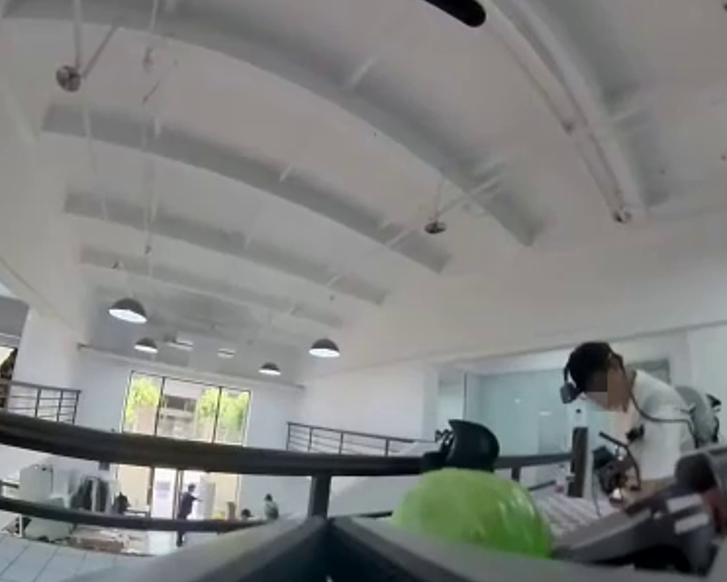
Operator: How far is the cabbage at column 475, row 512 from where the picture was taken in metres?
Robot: Approx. 0.14 m
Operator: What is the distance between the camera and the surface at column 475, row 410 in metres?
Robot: Approx. 5.31 m
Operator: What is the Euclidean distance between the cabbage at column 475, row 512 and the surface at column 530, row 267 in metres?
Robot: Approx. 4.27 m
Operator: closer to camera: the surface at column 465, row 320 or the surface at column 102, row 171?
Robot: The surface at column 102, row 171
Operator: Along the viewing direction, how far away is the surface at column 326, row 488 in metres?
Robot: Approx. 0.78 m
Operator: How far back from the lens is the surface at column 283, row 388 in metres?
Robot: Approx. 5.85 m
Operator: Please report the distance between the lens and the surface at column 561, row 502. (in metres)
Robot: Approx. 1.38 m
